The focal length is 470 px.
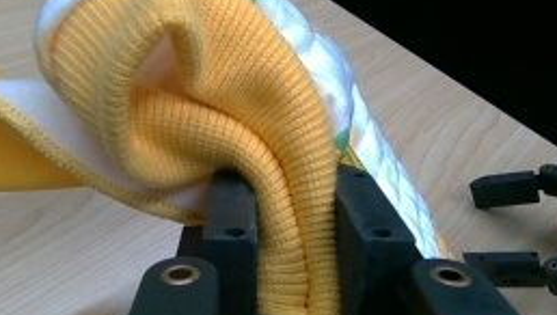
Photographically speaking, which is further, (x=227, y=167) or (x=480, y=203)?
(x=480, y=203)

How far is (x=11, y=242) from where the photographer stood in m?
0.231

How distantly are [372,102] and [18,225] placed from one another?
0.927ft

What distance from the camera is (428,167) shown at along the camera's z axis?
0.359 meters

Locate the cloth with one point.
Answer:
(216, 100)

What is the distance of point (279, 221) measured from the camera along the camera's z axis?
9.1cm

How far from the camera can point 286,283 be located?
89 mm

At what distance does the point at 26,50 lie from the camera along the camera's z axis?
33.6 centimetres

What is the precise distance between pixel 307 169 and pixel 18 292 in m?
0.191

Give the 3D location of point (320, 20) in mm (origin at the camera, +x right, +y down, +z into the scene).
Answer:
(41, -137, 477)

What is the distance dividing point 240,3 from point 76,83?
0.033 m

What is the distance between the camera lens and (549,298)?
0.980 feet

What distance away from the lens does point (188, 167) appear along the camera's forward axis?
0.094 m

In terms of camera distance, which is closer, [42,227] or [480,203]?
[42,227]

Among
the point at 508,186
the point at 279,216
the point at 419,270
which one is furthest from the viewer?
the point at 508,186

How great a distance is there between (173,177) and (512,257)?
0.788 ft

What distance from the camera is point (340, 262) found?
0.087 metres

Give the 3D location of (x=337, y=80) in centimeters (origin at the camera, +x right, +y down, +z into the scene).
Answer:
(1.2, -1.6, 10.0)
